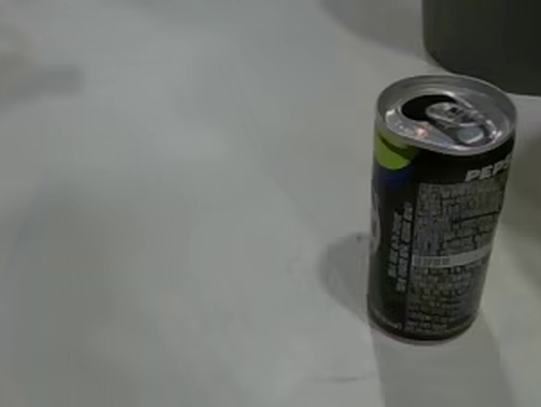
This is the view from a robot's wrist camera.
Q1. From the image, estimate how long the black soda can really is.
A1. 10.9 cm.

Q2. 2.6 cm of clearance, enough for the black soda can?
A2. No.

